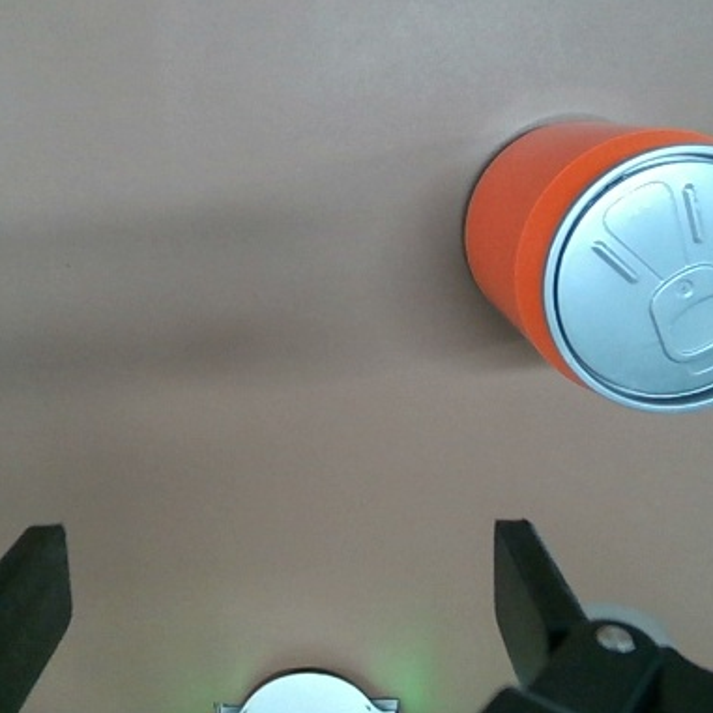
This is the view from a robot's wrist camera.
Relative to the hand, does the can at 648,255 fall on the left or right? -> right
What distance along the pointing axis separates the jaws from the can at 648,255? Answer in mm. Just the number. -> 265
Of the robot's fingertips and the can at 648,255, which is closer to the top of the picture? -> the can at 648,255
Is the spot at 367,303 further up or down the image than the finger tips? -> up
